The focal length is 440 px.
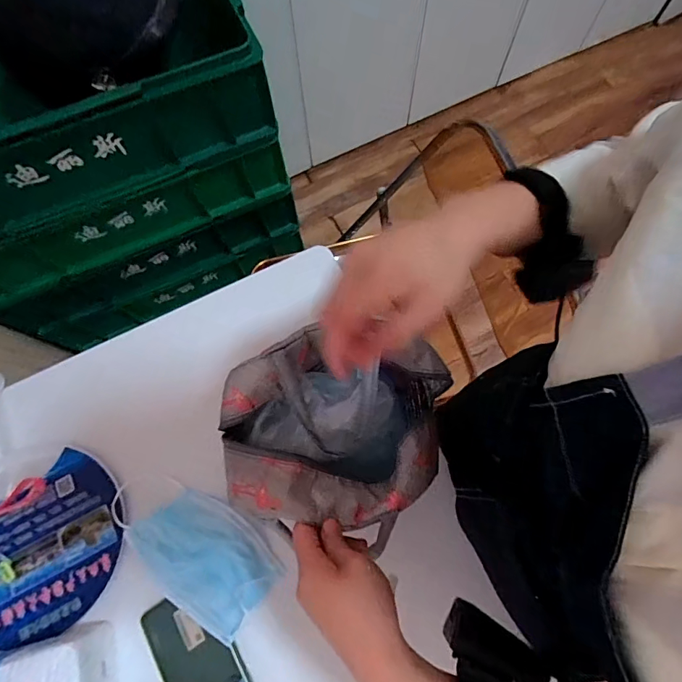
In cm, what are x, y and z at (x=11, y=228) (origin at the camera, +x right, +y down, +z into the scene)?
(-47.1, -16.4, 62.3)

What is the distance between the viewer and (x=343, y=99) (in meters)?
1.491

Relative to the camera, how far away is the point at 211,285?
101.8 centimetres

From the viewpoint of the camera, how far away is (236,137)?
63.3 centimetres

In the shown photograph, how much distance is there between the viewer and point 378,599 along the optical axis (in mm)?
331

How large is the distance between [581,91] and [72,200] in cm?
174.9

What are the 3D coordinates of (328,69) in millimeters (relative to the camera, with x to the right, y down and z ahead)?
(-42, -882, 1342)

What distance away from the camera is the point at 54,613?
51.5 cm

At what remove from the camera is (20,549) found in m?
0.532

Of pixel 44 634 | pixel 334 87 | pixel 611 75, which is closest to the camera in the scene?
pixel 44 634

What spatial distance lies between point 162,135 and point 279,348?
0.391m

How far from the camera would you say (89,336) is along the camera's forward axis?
3.183 feet

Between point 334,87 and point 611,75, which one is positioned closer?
point 334,87

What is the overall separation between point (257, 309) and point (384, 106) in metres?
1.321

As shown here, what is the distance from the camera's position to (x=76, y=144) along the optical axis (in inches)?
21.90

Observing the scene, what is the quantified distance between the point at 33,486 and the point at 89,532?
0.091 meters

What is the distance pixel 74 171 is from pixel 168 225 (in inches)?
7.34

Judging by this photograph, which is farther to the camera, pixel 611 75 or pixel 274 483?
pixel 611 75

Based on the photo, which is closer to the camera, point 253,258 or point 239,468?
point 239,468

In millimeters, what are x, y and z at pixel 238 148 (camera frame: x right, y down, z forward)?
(-158, -300, 654)

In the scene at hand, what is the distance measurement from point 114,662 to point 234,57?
713 millimetres

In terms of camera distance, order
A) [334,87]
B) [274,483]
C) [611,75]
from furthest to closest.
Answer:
[611,75], [334,87], [274,483]

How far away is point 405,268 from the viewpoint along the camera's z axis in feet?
0.871
